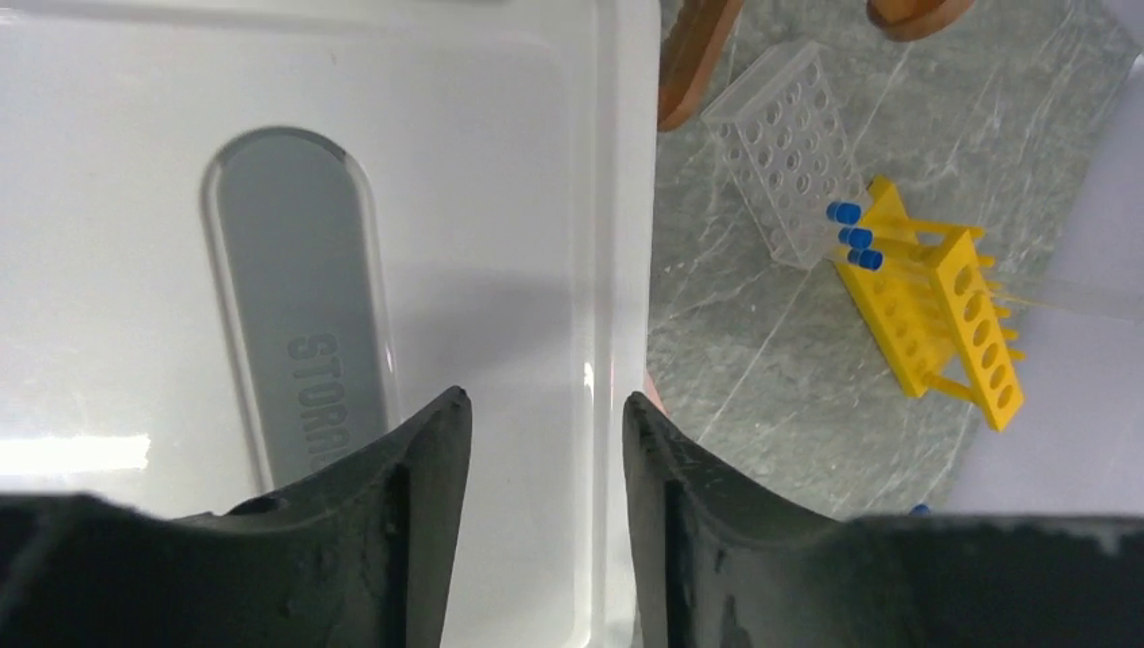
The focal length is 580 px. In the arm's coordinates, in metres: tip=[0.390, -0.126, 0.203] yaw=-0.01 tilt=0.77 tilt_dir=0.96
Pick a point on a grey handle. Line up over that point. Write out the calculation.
Grey handle: at (304, 311)
Going straight down, the gripper lands at: (499, 359)
Offset right in the picture ≈ -0.052 m
Offset up in the picture ≈ 0.020 m
Picture right, in the arm's axes = (cos(yaw), sin(yaw)) = (cos(-0.01), sin(-0.01)) = (1.000, -0.010)
Picture up, in the arm's axes = (-sin(yaw), cos(yaw)) = (0.010, 1.000)
Move = offset right · picture right + offset up · picture up = -0.052 · (1.000, -0.010) + 0.020 · (0.010, 1.000) = (-0.052, 0.021) m
Target = tip + move = (0.390, -0.126) + (-0.052, 0.021) = (0.338, -0.105) m
Length of the move = √((-0.052)² + 0.021²) = 0.056 m
Lined up already (within 0.02 m)? 0.056 ≥ 0.02, so no
